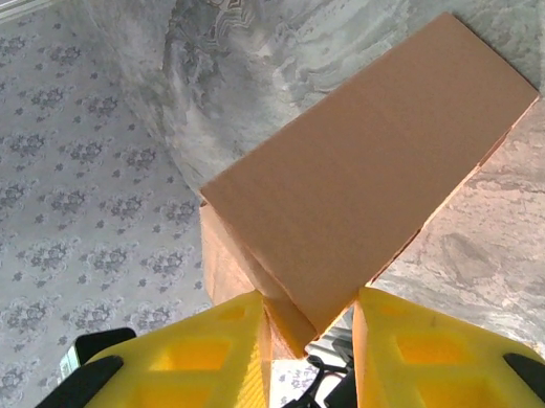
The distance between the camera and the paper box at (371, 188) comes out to ninety-seven millimetres.
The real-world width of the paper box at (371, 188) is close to thirty-nine millimetres.
